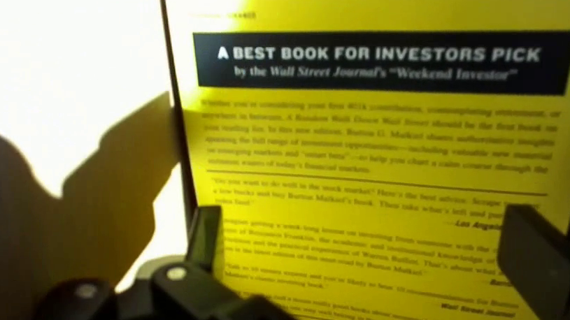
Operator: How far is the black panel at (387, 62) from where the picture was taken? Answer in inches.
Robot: Approx. 6.6 in.
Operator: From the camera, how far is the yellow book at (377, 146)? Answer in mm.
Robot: Approx. 181 mm.
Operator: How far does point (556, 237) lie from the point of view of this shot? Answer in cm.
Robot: Approx. 13.8 cm.
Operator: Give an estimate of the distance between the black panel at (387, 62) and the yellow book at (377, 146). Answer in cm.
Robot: Approx. 3.0 cm.
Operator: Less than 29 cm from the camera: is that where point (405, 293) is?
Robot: Yes.
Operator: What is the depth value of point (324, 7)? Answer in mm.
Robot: Approx. 163 mm.
